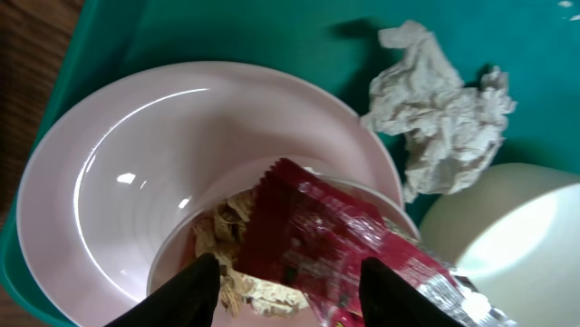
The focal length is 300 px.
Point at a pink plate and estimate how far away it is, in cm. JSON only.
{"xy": [188, 121], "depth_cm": 13.1}
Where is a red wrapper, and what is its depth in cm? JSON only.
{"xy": [317, 230], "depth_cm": 9.5}
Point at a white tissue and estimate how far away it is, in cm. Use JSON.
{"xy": [448, 116], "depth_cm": 12.6}
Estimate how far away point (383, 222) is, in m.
0.105
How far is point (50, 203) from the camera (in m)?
0.130
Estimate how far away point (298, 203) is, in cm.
9.3
